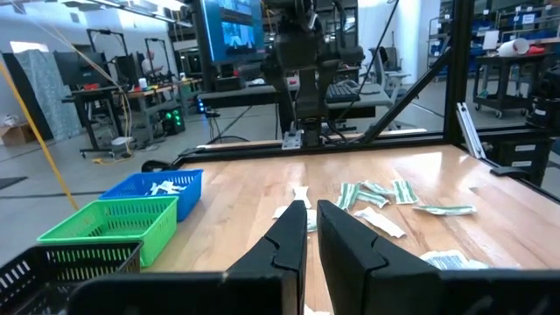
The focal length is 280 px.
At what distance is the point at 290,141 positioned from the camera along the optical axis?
2.652ft

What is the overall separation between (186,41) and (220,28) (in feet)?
11.552

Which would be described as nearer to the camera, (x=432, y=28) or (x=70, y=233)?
(x=70, y=233)

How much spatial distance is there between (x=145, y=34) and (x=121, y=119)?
150.4cm

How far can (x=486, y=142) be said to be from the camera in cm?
66.5

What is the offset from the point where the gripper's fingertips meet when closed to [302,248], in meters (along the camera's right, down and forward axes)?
(-0.005, 0.003, -0.040)

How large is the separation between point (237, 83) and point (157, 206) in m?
0.867

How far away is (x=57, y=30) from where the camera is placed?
3733 millimetres

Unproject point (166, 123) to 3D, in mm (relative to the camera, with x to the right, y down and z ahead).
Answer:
(-1599, -507, 3902)

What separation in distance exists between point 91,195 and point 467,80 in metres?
2.706

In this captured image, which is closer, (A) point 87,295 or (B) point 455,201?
(A) point 87,295

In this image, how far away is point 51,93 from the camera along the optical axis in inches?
146.64

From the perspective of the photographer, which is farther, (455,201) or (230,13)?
(230,13)

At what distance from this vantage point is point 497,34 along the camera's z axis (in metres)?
3.218

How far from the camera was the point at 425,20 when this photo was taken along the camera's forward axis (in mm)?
3610

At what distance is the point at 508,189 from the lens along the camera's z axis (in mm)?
481

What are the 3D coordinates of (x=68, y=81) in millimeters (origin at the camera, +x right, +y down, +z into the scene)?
(-2585, -952, 3387)

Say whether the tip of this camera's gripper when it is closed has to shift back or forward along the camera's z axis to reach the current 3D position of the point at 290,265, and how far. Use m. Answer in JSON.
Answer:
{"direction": "back", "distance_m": 0.050}

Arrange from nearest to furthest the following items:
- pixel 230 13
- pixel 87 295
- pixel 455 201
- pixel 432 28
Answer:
pixel 87 295, pixel 455 201, pixel 230 13, pixel 432 28

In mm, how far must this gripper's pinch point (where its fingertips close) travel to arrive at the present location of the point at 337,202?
398

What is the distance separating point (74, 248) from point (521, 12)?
185.06 inches

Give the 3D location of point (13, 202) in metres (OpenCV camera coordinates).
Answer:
(-2.386, 0.373, 2.488)

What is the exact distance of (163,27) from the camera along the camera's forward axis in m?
4.446

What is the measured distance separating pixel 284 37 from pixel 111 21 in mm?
4689

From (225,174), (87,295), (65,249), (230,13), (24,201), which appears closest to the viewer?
(87,295)

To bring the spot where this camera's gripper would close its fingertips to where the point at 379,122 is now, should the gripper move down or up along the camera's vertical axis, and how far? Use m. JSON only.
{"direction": "up", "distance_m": 0.119}

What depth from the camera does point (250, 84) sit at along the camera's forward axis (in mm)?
1248
